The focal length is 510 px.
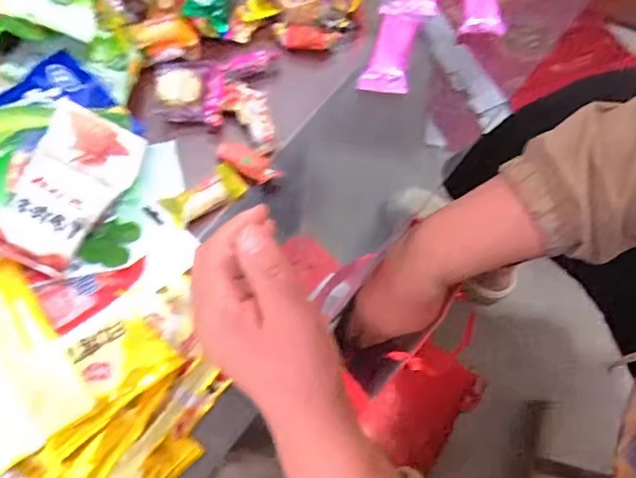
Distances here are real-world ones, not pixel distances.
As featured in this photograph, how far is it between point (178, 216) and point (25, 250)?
123mm

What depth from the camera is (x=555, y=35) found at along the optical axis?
41.03 inches

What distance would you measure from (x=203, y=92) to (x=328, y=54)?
138 mm

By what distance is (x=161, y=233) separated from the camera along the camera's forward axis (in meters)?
0.428

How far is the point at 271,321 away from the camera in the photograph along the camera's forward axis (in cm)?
27.1

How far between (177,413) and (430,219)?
263 mm

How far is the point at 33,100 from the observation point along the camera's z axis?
43.8 cm

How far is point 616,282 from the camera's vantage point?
0.545m

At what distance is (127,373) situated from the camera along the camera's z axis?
35.0 centimetres

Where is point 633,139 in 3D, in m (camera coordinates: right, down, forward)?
(0.220, -0.068, 0.389)

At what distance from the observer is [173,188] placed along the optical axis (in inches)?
19.55

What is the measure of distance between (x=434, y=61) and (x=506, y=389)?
2.058 feet

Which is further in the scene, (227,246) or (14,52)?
(14,52)

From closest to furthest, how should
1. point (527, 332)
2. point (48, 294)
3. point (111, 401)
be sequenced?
point (111, 401) → point (48, 294) → point (527, 332)

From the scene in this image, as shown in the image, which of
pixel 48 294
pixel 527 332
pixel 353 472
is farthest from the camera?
pixel 527 332

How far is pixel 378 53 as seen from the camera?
0.511 m

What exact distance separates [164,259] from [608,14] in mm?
1000

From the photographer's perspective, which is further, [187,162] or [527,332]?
[527,332]

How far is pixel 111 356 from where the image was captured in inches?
14.01

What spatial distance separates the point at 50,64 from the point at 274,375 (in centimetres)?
36.3

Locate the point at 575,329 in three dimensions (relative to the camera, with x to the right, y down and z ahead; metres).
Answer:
(0.434, 0.157, 0.899)

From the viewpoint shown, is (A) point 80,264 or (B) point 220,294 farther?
(A) point 80,264

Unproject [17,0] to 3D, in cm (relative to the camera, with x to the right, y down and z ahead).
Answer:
(-25.6, -20.0, 43.6)
